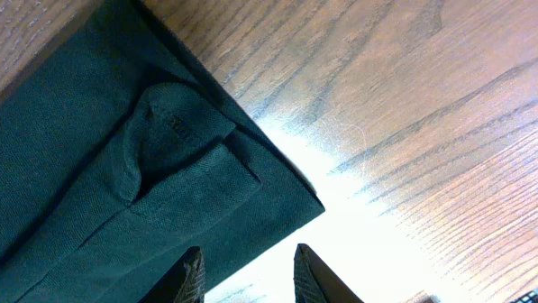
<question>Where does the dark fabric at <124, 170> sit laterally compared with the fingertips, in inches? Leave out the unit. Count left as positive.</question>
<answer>+2.6</answer>
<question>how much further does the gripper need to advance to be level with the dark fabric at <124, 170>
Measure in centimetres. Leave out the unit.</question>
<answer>6.6</answer>
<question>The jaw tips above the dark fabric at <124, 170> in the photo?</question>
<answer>no</answer>
